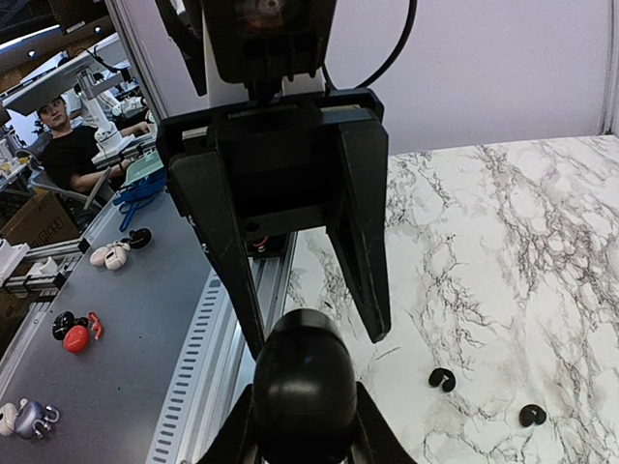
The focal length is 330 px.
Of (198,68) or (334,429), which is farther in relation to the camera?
(198,68)

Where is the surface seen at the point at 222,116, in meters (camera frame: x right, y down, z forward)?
(-0.033, -0.048, 0.132)

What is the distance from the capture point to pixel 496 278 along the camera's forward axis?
1.132 feet

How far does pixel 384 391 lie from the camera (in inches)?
11.27

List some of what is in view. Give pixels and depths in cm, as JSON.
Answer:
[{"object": "table", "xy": [503, 242], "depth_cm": 38.3}]

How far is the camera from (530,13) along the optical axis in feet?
1.461

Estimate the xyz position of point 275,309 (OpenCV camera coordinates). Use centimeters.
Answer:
(-3.2, 9.8, 40.3)

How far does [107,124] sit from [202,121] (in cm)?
126.2

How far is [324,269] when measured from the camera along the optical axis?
0.435 metres

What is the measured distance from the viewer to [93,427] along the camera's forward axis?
0.312m

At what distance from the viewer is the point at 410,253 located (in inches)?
16.33

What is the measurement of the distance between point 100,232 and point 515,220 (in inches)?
32.81

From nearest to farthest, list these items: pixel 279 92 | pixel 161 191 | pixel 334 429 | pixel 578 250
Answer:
pixel 334 429 → pixel 279 92 → pixel 578 250 → pixel 161 191

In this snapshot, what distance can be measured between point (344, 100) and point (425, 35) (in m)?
0.531

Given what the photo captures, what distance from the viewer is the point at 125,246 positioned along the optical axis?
58.6cm

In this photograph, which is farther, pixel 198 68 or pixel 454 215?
pixel 454 215

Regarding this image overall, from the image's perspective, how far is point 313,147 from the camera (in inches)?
5.20

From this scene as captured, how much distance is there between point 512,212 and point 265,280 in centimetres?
36.8
